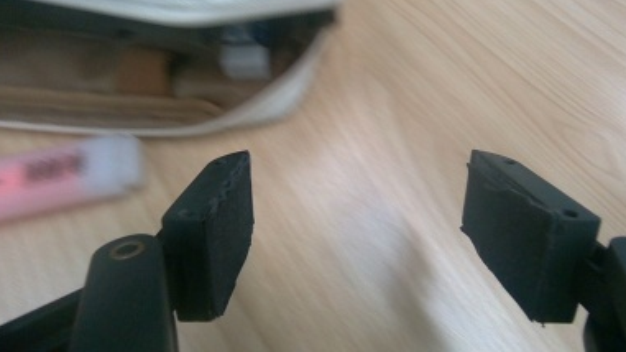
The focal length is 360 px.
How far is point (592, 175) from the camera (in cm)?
14.9
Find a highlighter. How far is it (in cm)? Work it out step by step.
Pixel: (41, 181)
Edge pixels: (52, 148), (65, 206)
Size in the image = √((65 − 52)² + (206 − 148)²) = 59 px
Physical size ≈ 2.3 cm
Depth = focal length × physical size / size in the image = 360 × 2.3 / 59 = 14.0 cm
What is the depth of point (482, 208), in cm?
9.2
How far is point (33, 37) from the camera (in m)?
0.169
